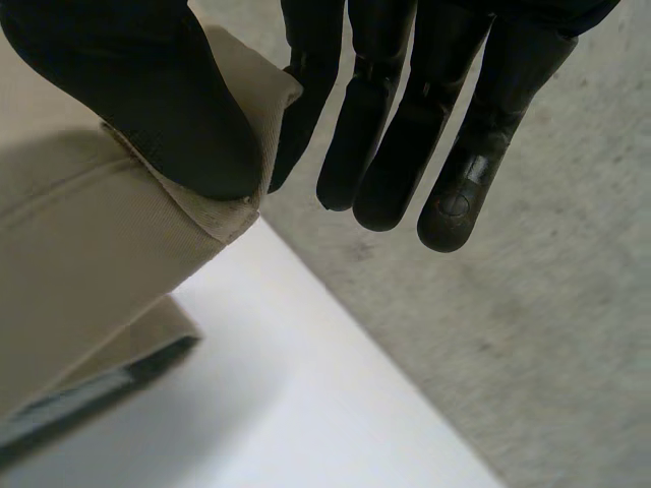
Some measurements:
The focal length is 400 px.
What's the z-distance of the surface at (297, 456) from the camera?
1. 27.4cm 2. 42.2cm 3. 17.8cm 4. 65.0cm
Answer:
1
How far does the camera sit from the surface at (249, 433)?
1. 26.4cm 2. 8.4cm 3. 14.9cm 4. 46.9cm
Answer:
1
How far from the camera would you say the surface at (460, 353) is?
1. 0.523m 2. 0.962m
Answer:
1
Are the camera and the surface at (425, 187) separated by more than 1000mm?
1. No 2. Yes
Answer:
1
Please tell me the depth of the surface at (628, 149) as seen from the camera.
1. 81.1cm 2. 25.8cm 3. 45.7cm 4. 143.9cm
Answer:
3
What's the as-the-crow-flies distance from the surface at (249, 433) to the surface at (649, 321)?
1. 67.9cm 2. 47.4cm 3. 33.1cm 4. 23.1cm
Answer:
2
